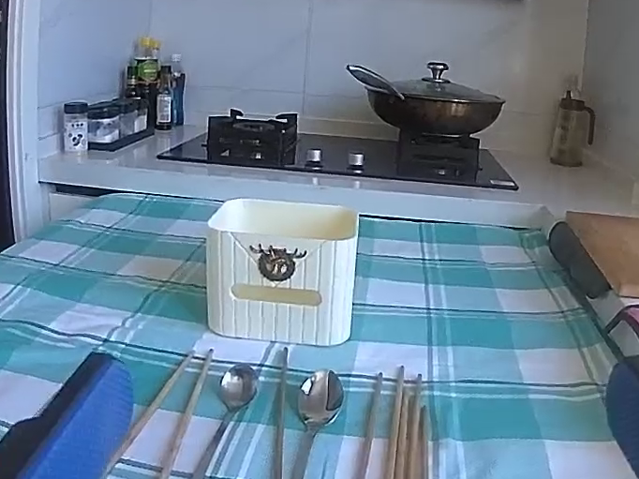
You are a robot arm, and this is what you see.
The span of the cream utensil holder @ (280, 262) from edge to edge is 155 mm.
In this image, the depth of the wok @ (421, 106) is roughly 1181 mm.
